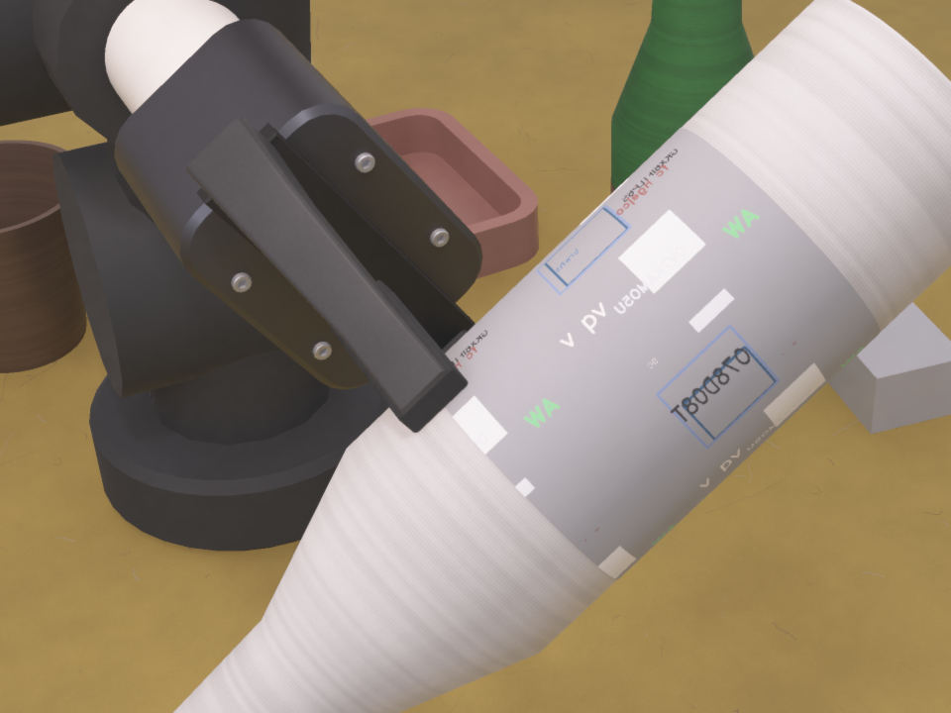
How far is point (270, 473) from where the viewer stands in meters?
0.64

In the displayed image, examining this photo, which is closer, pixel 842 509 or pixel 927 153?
pixel 927 153

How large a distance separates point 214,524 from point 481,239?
0.704ft

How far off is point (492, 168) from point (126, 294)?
288mm

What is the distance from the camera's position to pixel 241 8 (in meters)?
0.52

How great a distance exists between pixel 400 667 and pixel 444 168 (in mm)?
559

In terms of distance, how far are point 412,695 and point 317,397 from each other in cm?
31.9

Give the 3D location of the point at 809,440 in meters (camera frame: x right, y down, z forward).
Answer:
(0.135, 0.034, 0.698)

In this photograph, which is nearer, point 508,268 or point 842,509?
point 842,509

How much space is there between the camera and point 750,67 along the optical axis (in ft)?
1.17

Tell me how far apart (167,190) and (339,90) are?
55.8 centimetres

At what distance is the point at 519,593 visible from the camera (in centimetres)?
34.5

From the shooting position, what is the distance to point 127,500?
66.2cm

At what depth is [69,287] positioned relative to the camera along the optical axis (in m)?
0.75

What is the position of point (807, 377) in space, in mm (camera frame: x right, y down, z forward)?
(67, 4, 349)

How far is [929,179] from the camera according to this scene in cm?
33.6

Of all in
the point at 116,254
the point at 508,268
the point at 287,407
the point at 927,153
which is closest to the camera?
the point at 927,153

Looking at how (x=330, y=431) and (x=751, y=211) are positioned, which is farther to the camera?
(x=330, y=431)

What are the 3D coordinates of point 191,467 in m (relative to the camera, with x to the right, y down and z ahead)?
(-0.106, 0.042, 0.646)

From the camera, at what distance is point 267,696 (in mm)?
358

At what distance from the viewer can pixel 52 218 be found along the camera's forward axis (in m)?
0.72

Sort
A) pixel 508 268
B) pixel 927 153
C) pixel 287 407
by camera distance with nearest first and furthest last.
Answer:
1. pixel 927 153
2. pixel 287 407
3. pixel 508 268

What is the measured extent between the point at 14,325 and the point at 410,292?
1.143 ft
